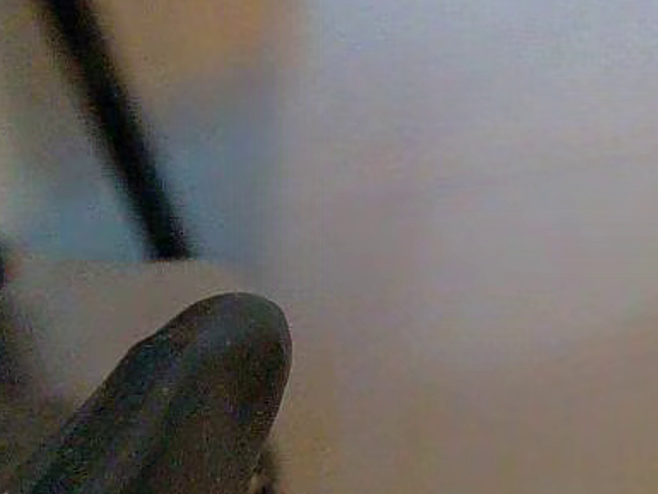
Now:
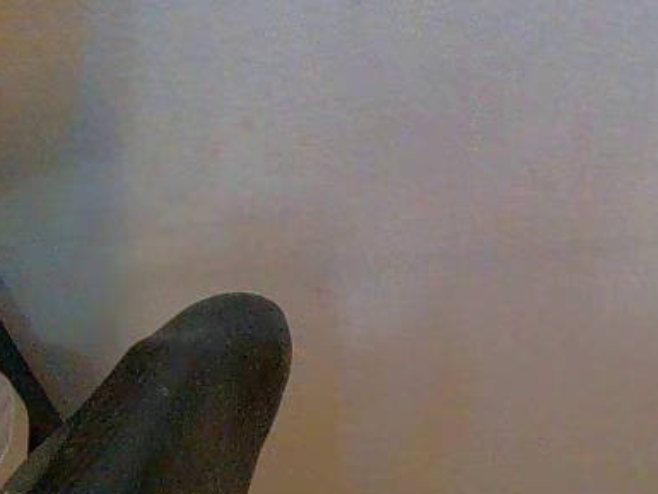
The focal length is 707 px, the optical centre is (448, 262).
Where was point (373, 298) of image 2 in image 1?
[426, 222]
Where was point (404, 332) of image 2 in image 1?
[448, 248]
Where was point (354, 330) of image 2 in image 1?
[413, 249]
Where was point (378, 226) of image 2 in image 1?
[429, 165]
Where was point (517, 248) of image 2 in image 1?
[524, 175]
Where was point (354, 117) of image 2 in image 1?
[411, 86]
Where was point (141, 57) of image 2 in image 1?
[274, 57]
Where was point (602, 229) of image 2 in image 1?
[582, 155]
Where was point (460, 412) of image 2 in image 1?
[492, 313]
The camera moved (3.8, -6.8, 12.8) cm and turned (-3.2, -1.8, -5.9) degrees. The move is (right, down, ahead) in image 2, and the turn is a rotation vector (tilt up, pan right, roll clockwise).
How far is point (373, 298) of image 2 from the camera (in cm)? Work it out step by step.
Match in image 1: (426, 222)
Lens distortion: small
With the camera's turn undone = (426, 222) rotated by (3.2, 1.8, 5.9) degrees = (454, 181)
Disparity in y = 181 - 298 = -117 px
Pixels from centre = 181 - 262 = -81 px
Depth = (focal length * move down - pixels from centre * move ahead) / disparity = (707 * (-6.8) - (-81) * 12.8) / (-117) = (-4807.6 - (-1036.8)) / (-117) = -3770.8 / (-117) = 32.2 cm
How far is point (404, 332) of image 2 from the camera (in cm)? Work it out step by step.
Match in image 1: (448, 248)
Lens distortion: small
With the camera's turn undone = (448, 248) rotated by (3.2, 1.8, 5.9) degrees = (474, 210)
Disparity in y = 210 - 332 = -122 px
Pixels from centre = 210 - 262 = -52 px
Depth = (focal length * move down - pixels from centre * move ahead) / disparity = (707 * (-6.8) - (-52) * 12.8) / (-122) = (-4807.6 - (-665.6)) / (-122) = -4142 / (-122) = 34.0 cm
